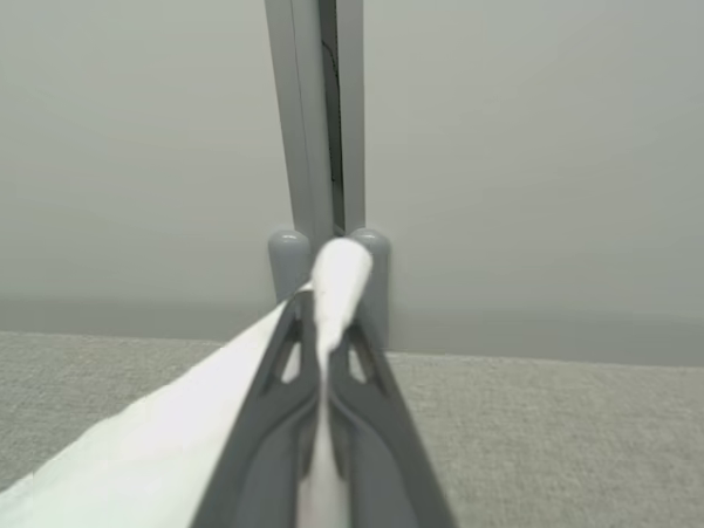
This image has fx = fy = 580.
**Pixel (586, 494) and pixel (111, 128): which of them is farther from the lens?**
Pixel (111, 128).

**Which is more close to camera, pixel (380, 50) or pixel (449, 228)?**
Pixel (380, 50).

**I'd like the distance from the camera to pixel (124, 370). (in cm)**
26.3 cm.

